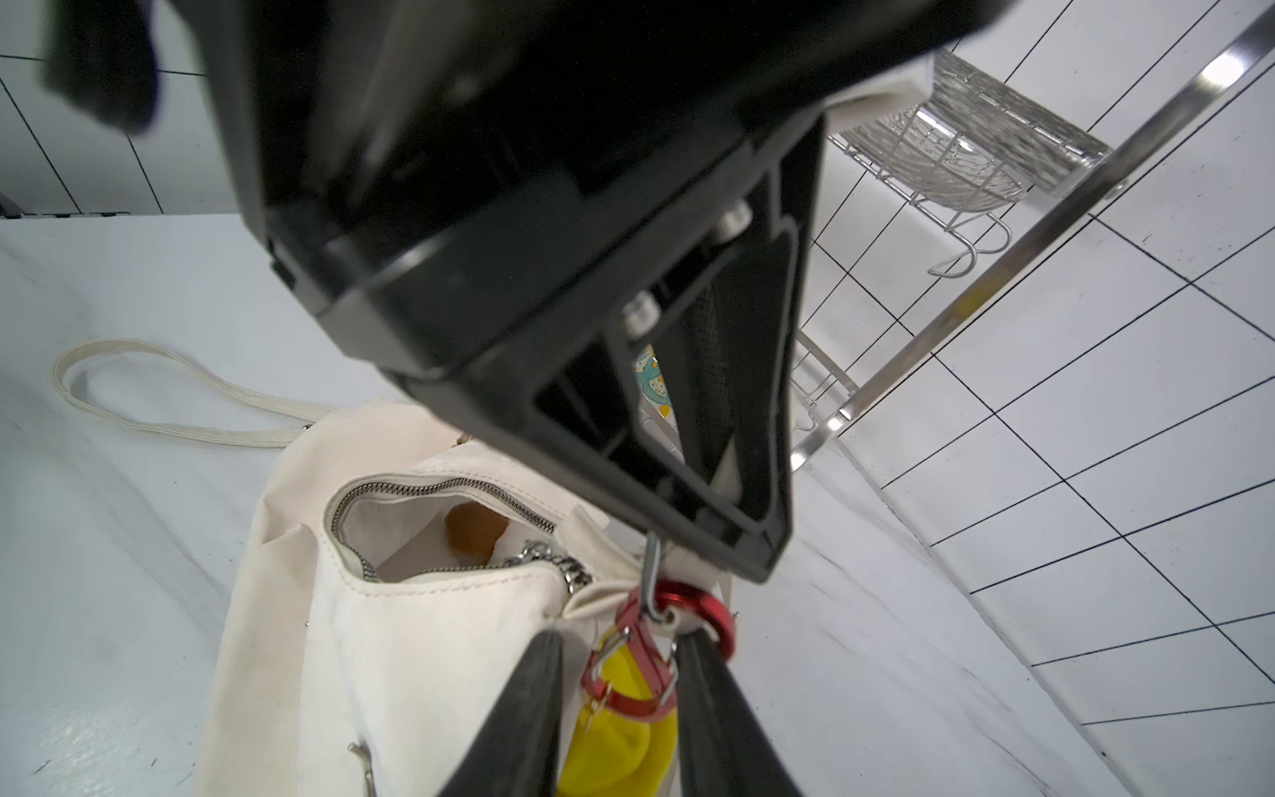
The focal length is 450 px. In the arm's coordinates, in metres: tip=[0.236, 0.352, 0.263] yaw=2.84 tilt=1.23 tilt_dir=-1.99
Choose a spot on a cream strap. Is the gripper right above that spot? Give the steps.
Cream strap: pixel (294, 408)
Spot straight below the gripper: (484, 772)
Offset right in the image ≈ -0.198 m
Offset up in the image ≈ 0.209 m
Image right, in the arm's axes = (cos(yaw), sin(yaw)) = (cos(2.84), sin(2.84)) = (-0.955, 0.297)
Image up, in the arm's axes = (-sin(yaw), cos(yaw)) = (-0.297, -0.955)
Move = offset right * image right + offset up * image up = -0.198 * (-0.955, 0.297) + 0.209 * (-0.297, -0.955) = (0.127, -0.258) m
Goal = tip + move = (0.236, 0.352) + (0.127, -0.258) = (0.363, 0.094) m
Length of the move = sqrt(0.127^2 + (-0.258)^2) = 0.288 m
Lined up (within 0.02 m)? 0.288 >= 0.02, so no
